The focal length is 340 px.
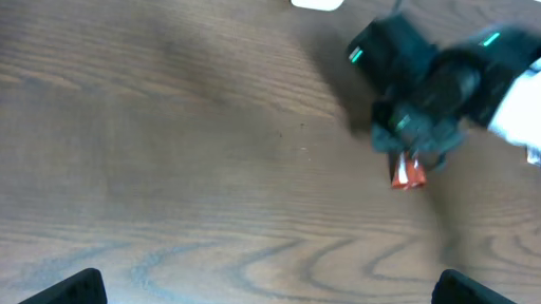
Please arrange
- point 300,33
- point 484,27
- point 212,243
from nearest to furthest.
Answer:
point 212,243 → point 300,33 → point 484,27

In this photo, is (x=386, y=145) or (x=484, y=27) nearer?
(x=386, y=145)

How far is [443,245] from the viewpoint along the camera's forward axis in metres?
0.531

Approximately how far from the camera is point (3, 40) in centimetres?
40.5

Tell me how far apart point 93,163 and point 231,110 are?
186 mm

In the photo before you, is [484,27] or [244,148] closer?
[244,148]

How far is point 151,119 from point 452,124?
1.114 ft

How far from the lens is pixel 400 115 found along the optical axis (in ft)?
1.100

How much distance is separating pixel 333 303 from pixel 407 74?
306mm

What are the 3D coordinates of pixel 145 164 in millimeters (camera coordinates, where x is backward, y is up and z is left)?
(-419, -15, 153)

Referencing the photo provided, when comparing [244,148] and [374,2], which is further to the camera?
[374,2]

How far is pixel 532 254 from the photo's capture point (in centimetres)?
58.7

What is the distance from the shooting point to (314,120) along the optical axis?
0.514 metres

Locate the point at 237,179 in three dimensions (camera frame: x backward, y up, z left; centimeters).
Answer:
(-45.1, -3.7, 4.4)

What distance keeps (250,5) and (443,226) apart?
18.05 inches

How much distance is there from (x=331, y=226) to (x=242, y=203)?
0.131m

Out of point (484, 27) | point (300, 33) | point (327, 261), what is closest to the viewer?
point (327, 261)

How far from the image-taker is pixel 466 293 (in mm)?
79

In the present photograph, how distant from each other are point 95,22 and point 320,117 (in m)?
0.331

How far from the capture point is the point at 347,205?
1.622 ft

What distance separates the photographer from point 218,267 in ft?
1.358

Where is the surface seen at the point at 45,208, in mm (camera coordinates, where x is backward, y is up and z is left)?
(-371, -62, 247)

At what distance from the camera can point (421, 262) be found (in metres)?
0.510
